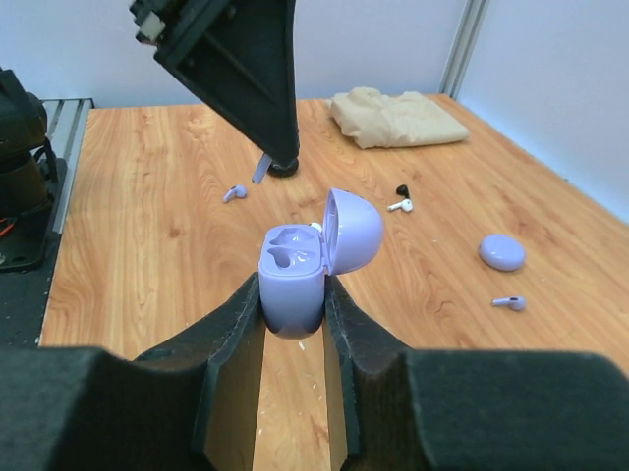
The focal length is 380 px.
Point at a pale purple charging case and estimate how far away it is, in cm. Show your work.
Pixel: (298, 255)
Edge pixels: (264, 315), (358, 196)
Size in pixels = sqrt((358 - 264)^2 + (315 - 196)^2) = 152 px
Physical size: about 4.7 cm
Depth = focal length * physical size / size in pixels = 380 * 4.7 / 152 = 11.8 cm
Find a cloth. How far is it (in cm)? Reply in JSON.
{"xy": [376, 120], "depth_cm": 59.8}
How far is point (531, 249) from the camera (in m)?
0.467
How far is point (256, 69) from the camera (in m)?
0.190
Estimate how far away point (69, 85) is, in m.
0.633
